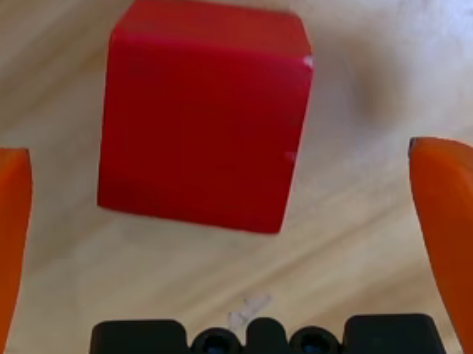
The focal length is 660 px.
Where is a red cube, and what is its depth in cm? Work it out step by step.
Location: (203, 111)
Edges: (103, 96), (303, 128)
Size in pixels = √((303 - 103)² + (128 - 96)²) = 203 px
Physical size ≈ 4.0 cm
Distance from the camera = focal length × physical size / size in pixels = 660 × 4.0 / 203 = 13.0 cm
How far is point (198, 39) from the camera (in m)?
0.129
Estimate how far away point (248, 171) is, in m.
0.135
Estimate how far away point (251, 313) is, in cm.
19.8
